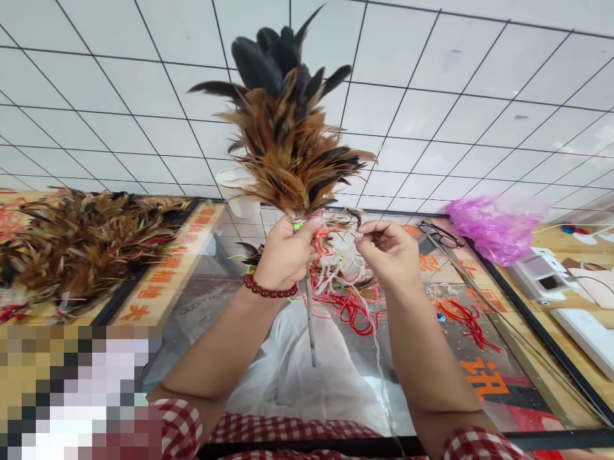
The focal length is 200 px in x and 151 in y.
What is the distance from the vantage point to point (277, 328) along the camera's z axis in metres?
0.513

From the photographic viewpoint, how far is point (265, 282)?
0.214 metres

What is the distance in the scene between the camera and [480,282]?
1.487ft

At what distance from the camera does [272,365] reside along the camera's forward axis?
1.540 ft

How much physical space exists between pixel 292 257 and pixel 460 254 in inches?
21.03

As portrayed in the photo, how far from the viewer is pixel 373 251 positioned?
220 millimetres

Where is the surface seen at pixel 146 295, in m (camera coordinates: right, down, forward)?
(-0.299, 0.162, 0.396)

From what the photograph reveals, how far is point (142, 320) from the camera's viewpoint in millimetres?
362

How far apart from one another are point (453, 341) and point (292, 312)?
13.42 inches

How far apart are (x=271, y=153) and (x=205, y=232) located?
394 mm

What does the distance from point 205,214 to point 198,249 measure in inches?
5.83

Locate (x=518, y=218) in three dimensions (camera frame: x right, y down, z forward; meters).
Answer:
(0.524, -0.036, 0.469)

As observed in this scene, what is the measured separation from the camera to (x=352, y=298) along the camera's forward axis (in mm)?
379

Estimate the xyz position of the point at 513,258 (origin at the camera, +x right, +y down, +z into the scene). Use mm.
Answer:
(521, 95, 475)

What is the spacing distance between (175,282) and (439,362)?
465 millimetres

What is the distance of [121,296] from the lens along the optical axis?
1.267 feet

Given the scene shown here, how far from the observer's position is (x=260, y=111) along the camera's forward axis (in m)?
0.196

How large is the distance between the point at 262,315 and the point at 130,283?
1.081ft
